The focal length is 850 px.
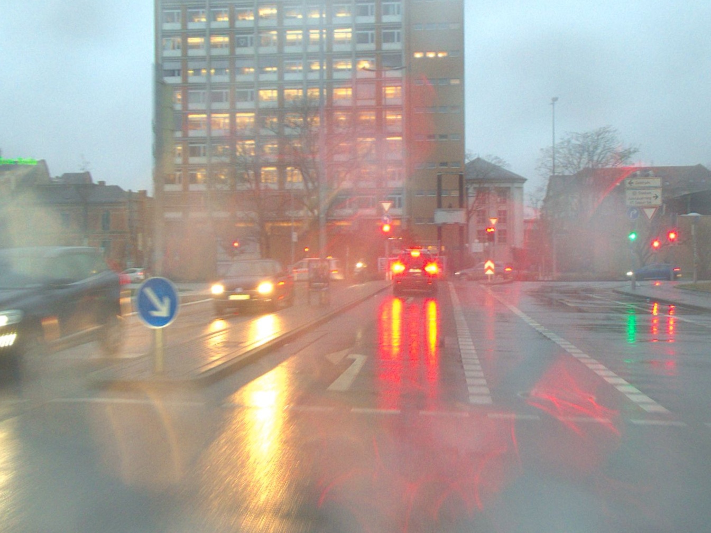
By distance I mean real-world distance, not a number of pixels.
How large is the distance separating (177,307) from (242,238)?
1131 mm

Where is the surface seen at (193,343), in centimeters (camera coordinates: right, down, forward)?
(-196, 89, 1029)

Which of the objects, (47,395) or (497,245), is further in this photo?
(497,245)

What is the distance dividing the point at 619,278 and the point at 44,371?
1435 inches

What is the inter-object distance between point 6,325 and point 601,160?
36042mm

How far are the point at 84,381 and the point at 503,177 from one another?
42363 millimetres

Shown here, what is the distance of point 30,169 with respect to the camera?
994cm

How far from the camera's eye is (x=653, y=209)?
41.7 m

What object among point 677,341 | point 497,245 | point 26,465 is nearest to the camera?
point 26,465

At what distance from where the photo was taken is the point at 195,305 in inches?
407

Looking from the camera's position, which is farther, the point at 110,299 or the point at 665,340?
the point at 665,340

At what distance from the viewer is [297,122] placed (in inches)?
411

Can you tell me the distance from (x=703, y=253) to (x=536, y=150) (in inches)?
363

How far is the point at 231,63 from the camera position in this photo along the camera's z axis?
1018 cm

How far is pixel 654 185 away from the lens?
137 ft

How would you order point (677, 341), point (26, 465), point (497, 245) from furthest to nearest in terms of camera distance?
point (497, 245) → point (677, 341) → point (26, 465)

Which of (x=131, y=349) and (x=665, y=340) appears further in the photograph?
(x=665, y=340)

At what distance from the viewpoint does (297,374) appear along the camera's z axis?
10.4m

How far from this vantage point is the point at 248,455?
1019cm

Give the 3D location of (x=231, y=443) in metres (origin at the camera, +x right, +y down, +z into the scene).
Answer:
(-1.48, 2.01, 10.16)

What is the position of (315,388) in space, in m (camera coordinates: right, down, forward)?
(-0.48, 1.41, 10.34)

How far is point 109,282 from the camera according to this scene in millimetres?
10151

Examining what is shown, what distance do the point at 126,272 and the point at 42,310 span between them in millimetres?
1057
